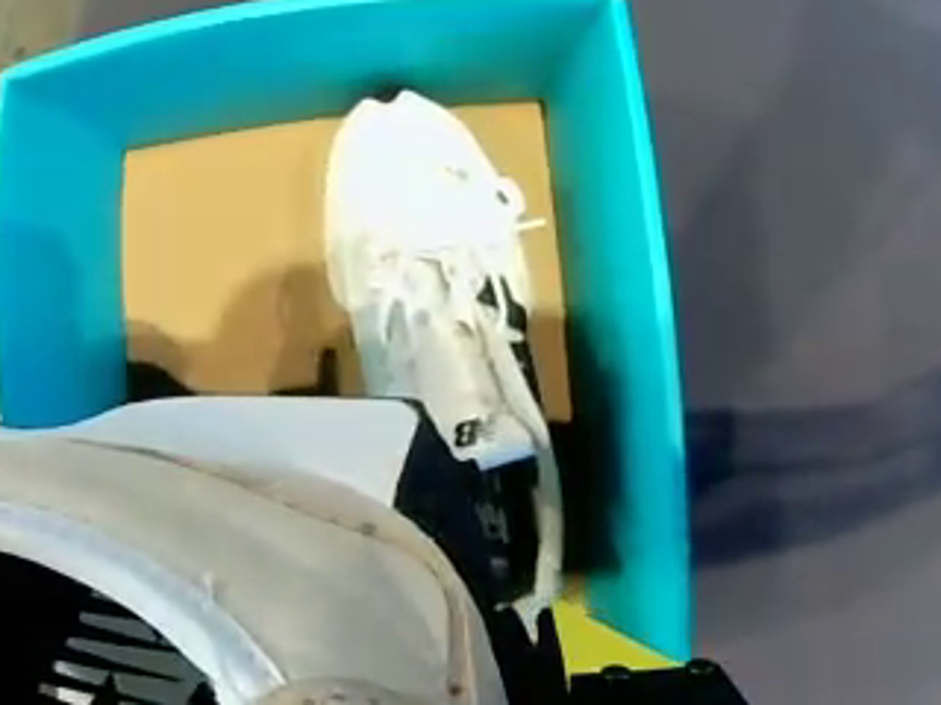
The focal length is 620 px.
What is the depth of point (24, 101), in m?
0.216
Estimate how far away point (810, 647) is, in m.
0.433
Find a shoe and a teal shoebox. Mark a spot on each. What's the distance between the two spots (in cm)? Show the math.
Shoe: pixel (427, 268), depth ~ 28.1 cm
Teal shoebox: pixel (474, 45), depth ~ 28.5 cm
Difference across the image ~ 12.0 cm
Depth difference = 28.5 - 28.1 = 0.4 cm
Total distance = sqrt(difference across the image**2 + depth difference**2) = sqrt(12.0**2 + 0.4**2) = 12.0 cm
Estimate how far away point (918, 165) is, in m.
0.433
